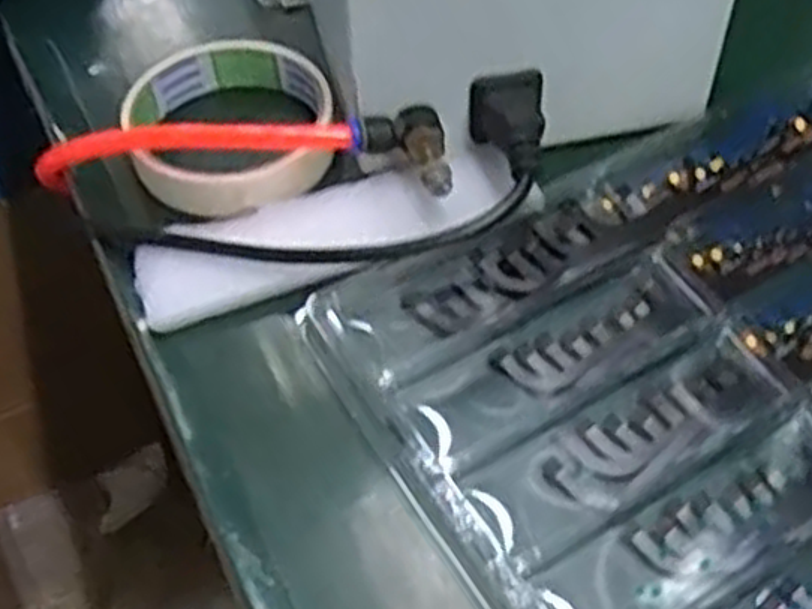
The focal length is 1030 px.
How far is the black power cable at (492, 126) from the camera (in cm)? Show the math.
Opposite edges: (100, 244), (542, 82)
True size ≈ 17.9 cm
Size in pixels = √((542 - 100)² + (244 - 82)²) = 471 px
Depth = focal length · true size / size in pixels = 1030 · 17.9 / 471 = 39.1 cm
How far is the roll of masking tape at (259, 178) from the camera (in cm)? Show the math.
Opposite edges: (118, 119), (335, 119)
True size ≈ 9.1 cm
Size in pixels = 335 - 118 = 217 px
Depth = focal length · true size / size in pixels = 1030 · 9.1 / 217 = 43.2 cm
